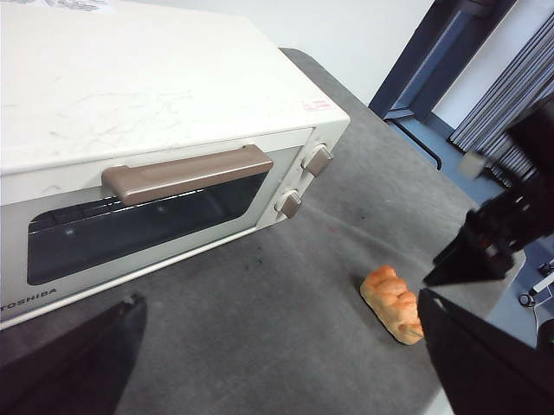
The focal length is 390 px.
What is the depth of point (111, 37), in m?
0.336
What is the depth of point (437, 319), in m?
0.105
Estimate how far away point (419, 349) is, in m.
0.529
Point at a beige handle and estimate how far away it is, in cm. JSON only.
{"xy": [186, 173], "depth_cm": 27.8}
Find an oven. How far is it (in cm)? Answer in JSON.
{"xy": [157, 113], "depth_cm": 29.0}
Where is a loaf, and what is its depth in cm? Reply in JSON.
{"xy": [394, 303], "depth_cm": 50.9}
